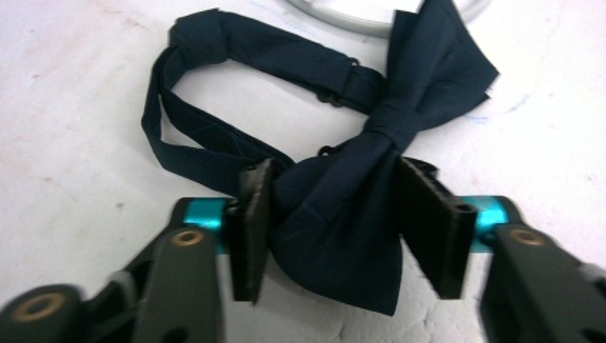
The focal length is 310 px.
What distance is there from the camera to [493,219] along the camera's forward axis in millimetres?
71

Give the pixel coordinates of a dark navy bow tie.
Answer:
[336, 236]

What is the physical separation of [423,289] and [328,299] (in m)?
0.03

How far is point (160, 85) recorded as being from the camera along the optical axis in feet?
0.37

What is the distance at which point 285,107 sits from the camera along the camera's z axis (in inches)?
4.91

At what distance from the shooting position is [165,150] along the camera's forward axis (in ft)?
0.35

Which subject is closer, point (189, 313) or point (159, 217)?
point (189, 313)

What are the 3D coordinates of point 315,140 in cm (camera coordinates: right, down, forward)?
(0.5, -1.2, 12.1)

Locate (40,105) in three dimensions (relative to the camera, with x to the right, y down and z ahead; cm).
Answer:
(-9.8, -2.5, 11.6)

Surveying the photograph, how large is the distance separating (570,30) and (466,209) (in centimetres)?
15.4

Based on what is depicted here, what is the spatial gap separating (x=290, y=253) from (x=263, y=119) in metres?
0.06

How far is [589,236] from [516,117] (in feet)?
0.17

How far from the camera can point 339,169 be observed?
83mm

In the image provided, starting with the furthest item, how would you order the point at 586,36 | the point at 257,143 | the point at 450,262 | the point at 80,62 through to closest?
the point at 586,36, the point at 80,62, the point at 257,143, the point at 450,262

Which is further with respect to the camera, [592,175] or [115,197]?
[592,175]

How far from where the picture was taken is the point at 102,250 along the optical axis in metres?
0.10

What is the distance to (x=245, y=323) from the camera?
3.84 inches

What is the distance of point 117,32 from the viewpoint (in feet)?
0.42
